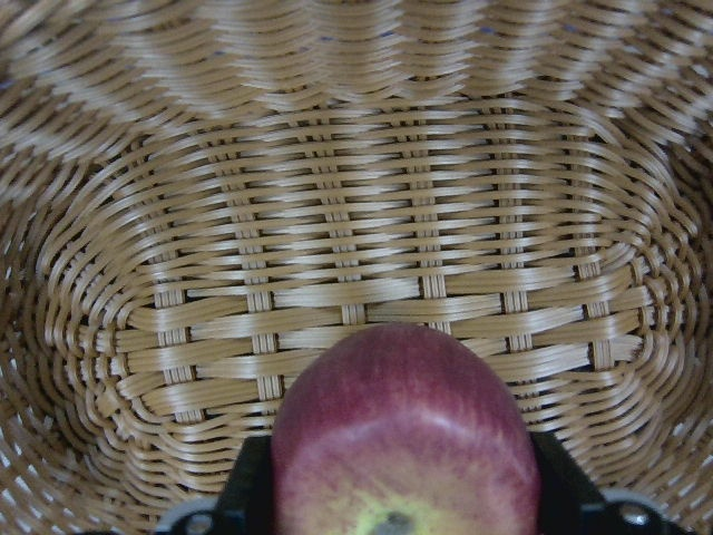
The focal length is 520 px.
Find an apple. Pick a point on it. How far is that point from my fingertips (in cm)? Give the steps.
Where the fingertips would meet: at (396, 454), depth ≈ 16.0 cm
Apple: at (402, 439), depth ≈ 11.7 cm
Ahead = object depth - fingertip depth = 11.7 - 16.0 = -4.3 cm
Right of the fingertips ≈ -0.2 cm
Down from the fingertips ≈ -1.9 cm
Total distance = √(ahead² + right² + down²) = √((-4.3)² + (-0.2)² + (-1.9)²) = 4.7 cm
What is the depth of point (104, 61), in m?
0.14
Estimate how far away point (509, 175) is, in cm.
19.2
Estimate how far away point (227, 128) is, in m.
0.18
